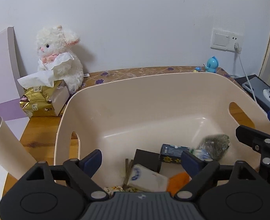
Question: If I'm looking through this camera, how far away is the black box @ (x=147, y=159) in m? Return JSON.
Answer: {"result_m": 0.221}

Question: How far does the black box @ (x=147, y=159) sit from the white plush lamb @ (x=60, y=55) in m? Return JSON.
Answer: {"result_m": 0.374}

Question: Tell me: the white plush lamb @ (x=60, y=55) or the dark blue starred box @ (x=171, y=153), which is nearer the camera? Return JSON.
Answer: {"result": "dark blue starred box"}

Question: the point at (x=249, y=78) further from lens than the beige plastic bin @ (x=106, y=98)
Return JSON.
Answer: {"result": true}

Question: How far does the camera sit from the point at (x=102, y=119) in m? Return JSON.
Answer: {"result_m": 0.280}

